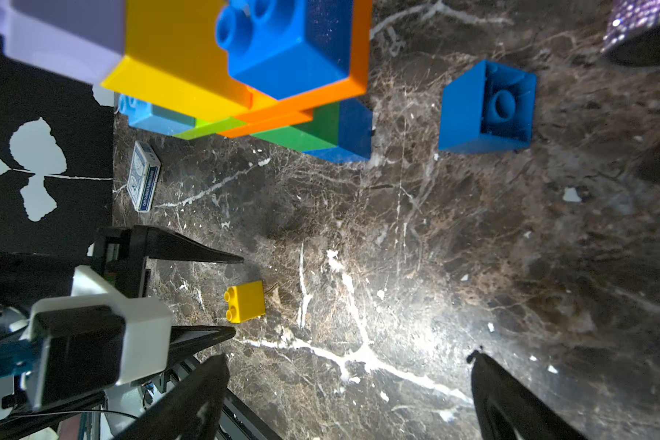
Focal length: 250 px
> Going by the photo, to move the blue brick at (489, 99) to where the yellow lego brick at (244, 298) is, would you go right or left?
left
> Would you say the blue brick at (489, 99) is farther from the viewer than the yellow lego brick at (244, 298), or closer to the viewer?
closer
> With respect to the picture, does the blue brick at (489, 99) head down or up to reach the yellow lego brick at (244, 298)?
down
